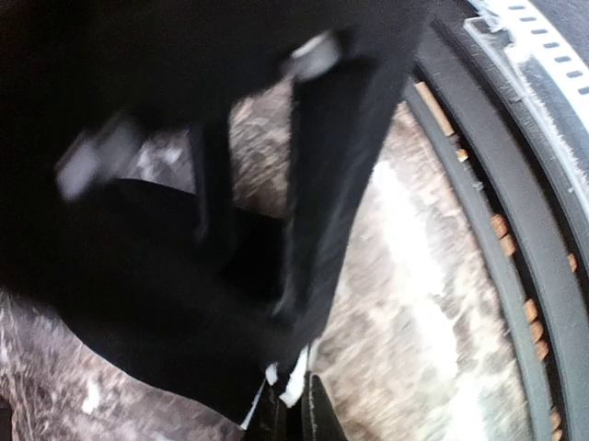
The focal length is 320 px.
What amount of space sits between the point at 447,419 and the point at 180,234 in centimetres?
12.2

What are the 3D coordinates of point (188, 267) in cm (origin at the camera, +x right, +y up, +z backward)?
(-3.8, -1.7, -11.5)

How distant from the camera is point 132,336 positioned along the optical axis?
11.2 centimetres

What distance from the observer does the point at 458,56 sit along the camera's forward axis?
0.406ft

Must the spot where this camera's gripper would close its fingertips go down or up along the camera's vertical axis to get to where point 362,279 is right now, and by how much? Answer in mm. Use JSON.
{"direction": "up", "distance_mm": 32}

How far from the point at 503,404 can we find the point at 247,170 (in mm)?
135

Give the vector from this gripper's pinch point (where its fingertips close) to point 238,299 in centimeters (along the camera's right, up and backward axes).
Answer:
(-1.9, 2.4, -1.8)

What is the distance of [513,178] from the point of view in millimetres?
104

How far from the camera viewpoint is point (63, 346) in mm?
116

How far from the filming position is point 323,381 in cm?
9.7

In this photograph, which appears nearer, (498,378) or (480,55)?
(498,378)

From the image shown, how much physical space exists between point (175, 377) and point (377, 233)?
92 mm

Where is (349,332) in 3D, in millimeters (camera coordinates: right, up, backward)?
(21, -37, -101)

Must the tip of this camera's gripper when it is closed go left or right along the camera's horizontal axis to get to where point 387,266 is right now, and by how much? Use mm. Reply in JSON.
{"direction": "right", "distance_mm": 33}

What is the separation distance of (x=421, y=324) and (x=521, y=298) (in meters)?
0.04

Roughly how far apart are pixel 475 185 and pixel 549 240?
0.04 meters

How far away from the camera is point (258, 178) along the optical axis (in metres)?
0.12

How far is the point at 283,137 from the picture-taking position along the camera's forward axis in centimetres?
12.5

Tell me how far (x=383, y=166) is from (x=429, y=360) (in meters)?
0.07

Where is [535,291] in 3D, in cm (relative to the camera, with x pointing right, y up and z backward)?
(9.4, -2.6, -9.2)

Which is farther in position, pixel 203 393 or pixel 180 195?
pixel 180 195

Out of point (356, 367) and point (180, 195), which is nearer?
point (356, 367)

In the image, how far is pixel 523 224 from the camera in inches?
3.89

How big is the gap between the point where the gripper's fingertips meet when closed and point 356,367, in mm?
22

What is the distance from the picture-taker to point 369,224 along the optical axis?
4.32 inches
